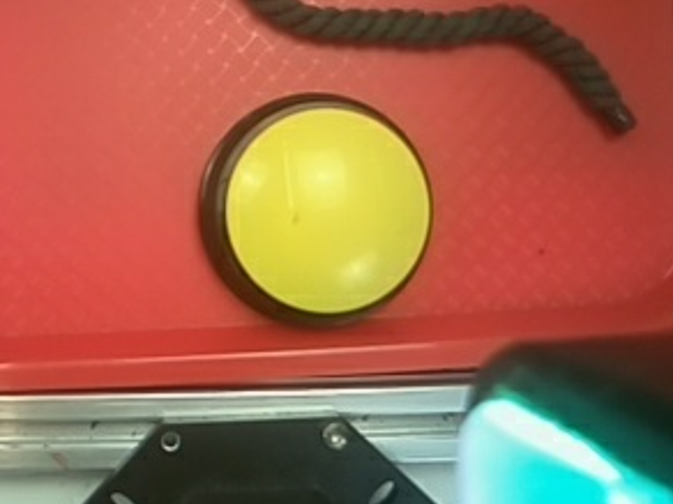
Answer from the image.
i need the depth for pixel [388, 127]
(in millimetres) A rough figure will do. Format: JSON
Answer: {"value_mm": 295}
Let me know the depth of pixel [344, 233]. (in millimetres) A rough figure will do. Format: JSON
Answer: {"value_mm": 286}
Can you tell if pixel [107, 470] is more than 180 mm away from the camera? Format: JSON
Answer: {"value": true}
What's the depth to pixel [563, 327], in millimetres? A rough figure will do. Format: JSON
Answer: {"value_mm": 331}
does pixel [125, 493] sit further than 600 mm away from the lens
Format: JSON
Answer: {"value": false}
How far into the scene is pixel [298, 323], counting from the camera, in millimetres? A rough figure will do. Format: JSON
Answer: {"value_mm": 315}
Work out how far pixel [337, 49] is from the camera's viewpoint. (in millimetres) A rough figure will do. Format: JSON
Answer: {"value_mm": 322}
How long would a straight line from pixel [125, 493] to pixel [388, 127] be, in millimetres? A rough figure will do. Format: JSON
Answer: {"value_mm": 174}
